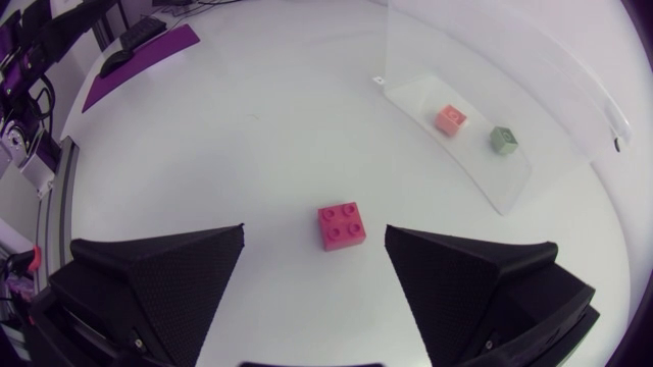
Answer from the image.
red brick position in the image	<342, 225>
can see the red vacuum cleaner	NO
